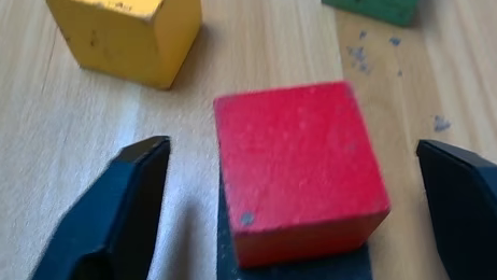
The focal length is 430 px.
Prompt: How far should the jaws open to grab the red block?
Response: 0.042 m

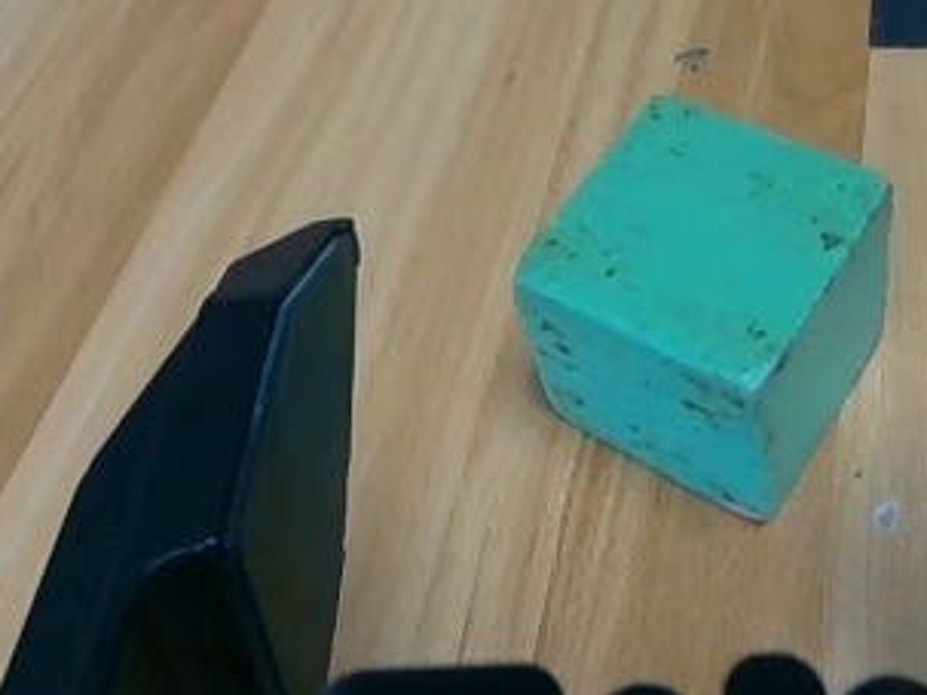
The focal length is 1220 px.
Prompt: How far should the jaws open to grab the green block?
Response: 0.056 m

